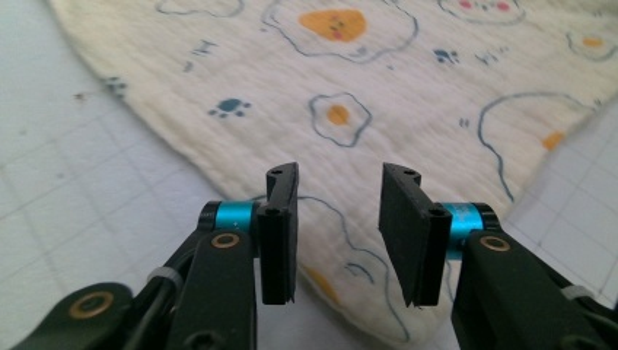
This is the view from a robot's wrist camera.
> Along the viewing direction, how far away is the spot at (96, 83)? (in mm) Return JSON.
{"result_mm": 156}
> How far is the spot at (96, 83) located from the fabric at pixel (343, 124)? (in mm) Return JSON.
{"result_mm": 124}
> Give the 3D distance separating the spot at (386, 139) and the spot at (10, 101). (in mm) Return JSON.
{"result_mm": 177}
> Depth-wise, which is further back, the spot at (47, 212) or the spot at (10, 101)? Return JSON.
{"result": "spot at (10, 101)"}
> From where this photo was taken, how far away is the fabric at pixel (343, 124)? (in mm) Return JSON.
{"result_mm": 152}
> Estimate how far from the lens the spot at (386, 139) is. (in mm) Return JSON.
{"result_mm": 150}
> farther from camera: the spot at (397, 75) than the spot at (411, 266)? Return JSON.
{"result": true}
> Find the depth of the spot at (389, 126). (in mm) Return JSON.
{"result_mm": 154}
